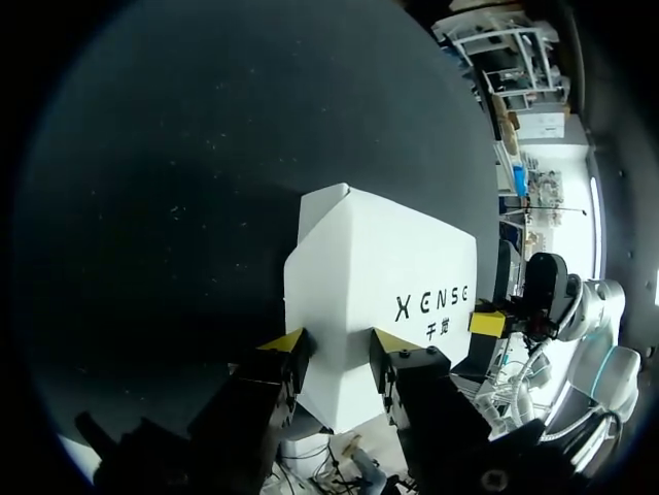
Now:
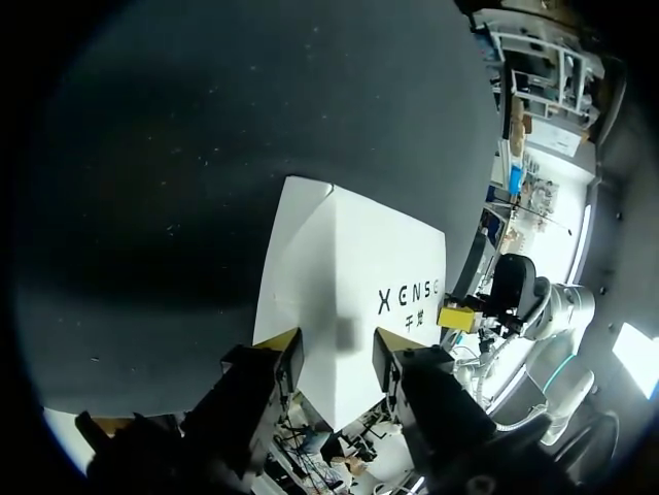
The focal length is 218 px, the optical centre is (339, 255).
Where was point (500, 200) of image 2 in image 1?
[512, 208]
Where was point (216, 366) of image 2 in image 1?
hidden
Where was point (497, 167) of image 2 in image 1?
[501, 175]
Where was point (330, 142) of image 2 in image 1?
[332, 137]
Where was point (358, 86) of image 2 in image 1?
[346, 89]
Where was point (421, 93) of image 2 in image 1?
[405, 95]
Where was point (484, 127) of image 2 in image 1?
[474, 126]
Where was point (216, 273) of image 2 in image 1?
[227, 271]
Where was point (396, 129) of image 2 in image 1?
[393, 127]
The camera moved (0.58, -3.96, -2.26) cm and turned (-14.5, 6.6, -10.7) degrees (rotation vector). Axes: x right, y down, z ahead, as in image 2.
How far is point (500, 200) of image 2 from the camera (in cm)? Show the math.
Same point in image 1: (512, 208)
Lens distortion: too large to triangulate
Depth ≈ 315.4 cm
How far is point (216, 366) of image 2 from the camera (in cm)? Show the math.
Same point in image 1: hidden, so can't triangulate
Depth ≈ 13.5 cm
